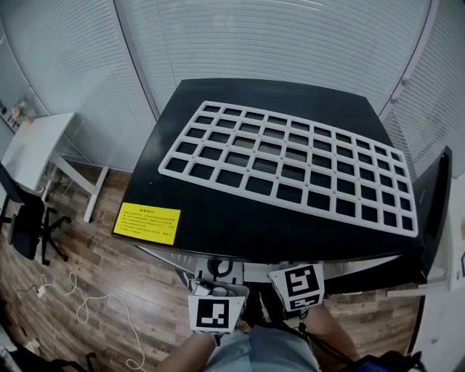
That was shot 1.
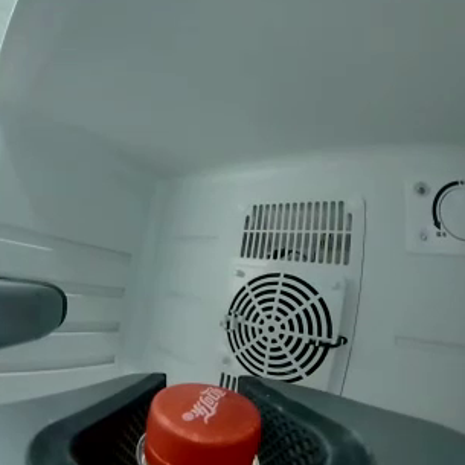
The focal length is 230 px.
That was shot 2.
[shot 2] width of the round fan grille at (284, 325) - 8 cm
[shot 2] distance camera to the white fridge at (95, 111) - 15 cm
